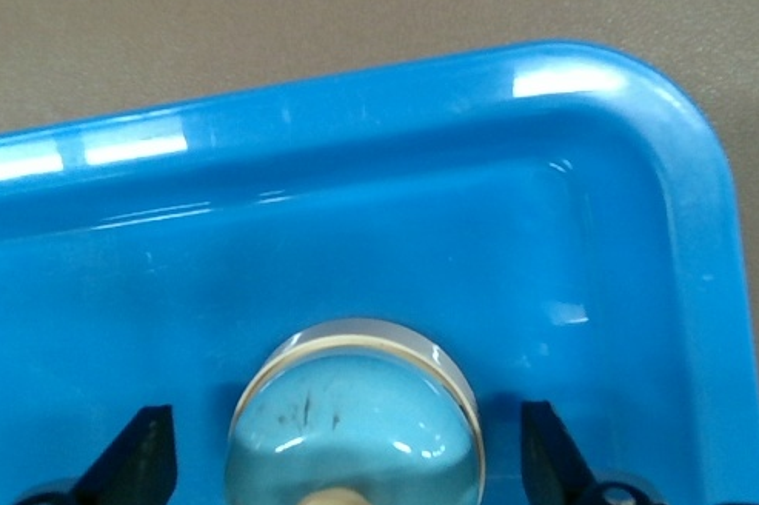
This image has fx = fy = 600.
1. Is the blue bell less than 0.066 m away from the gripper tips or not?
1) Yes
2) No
1) Yes
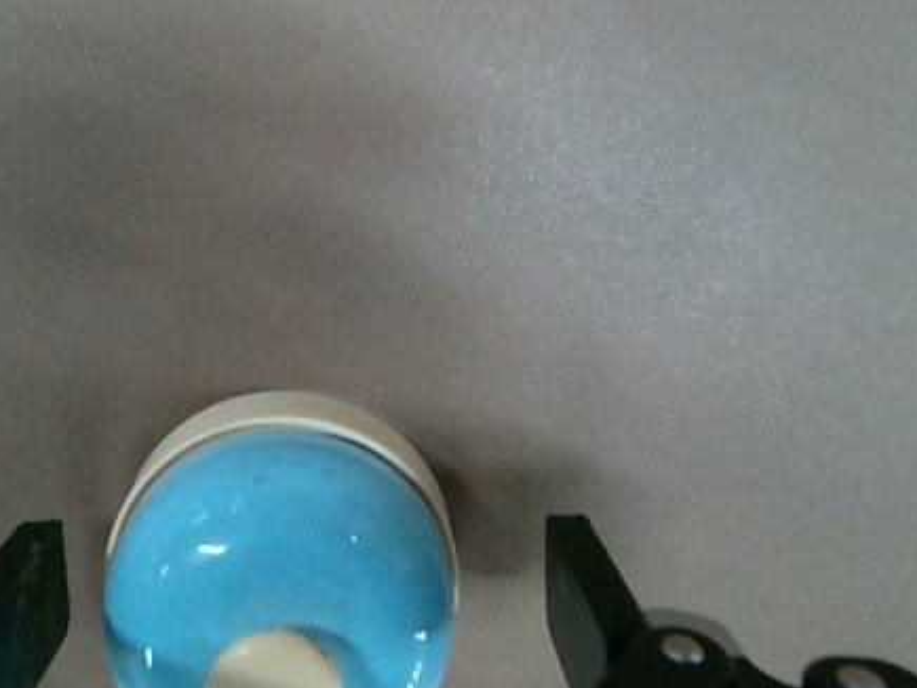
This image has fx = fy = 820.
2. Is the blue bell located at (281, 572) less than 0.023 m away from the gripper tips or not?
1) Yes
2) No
2) No
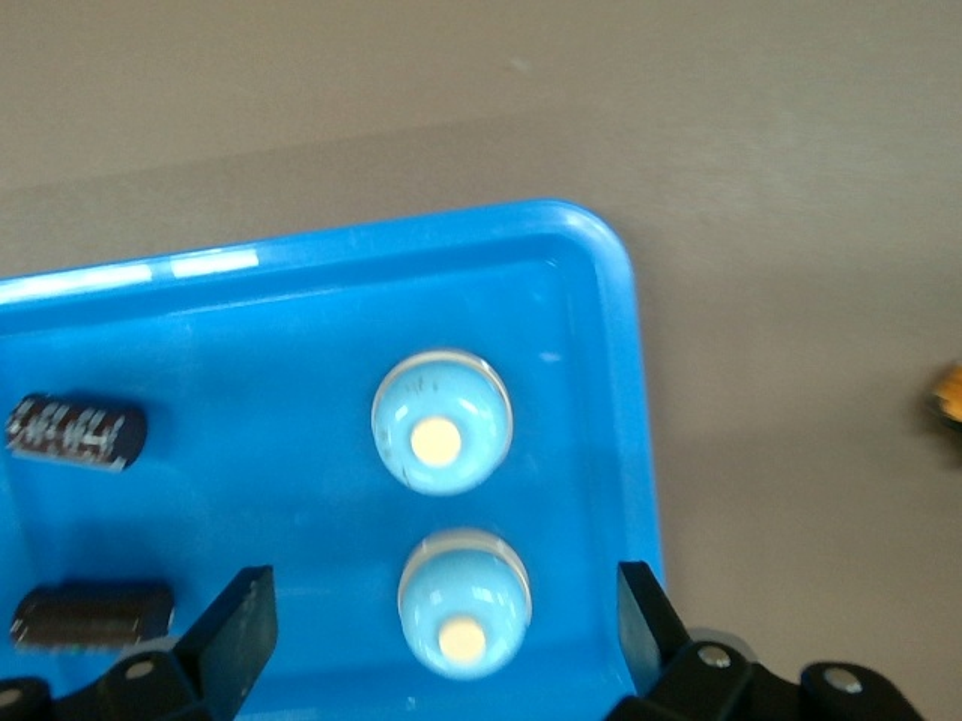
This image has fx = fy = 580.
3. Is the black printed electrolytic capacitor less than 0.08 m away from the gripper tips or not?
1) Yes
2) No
2) No
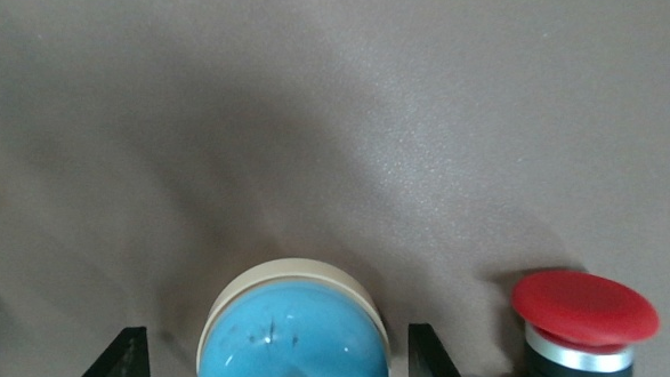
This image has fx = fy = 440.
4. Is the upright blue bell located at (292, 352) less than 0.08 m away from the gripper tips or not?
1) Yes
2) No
1) Yes
